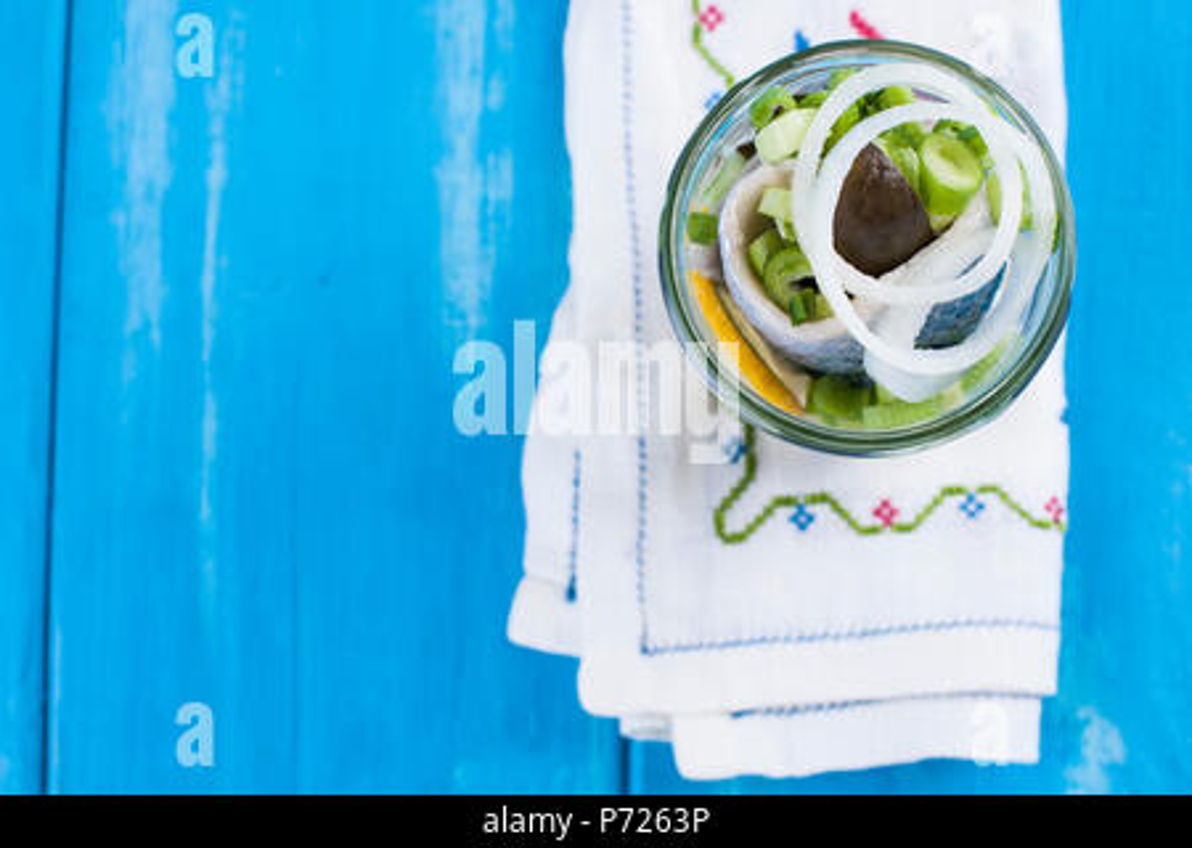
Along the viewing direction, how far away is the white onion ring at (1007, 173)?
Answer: 35.1 cm
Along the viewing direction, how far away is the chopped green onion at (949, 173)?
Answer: 35.6 cm
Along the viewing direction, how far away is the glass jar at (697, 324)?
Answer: 38.5 cm
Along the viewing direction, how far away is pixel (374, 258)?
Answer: 48.9 cm
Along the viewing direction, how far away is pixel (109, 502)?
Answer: 49.5 cm
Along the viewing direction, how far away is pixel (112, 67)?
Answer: 49.5 cm
